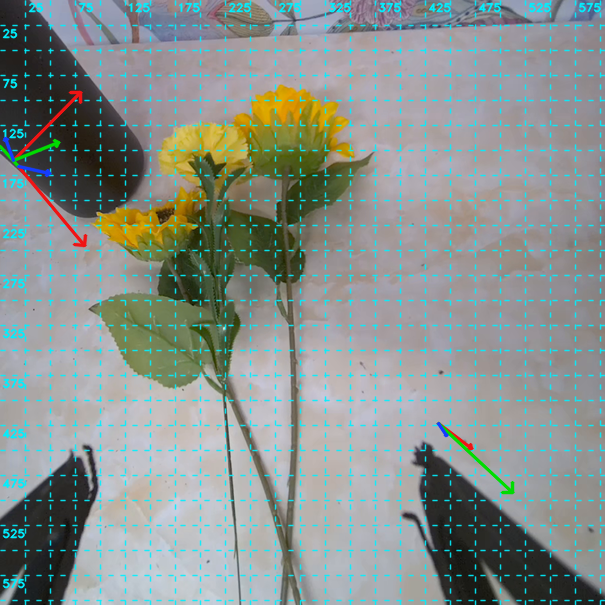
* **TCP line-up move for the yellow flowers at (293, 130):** 0.027 meters to the right, 0.075 meters up
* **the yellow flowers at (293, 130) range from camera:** 0.245 meters
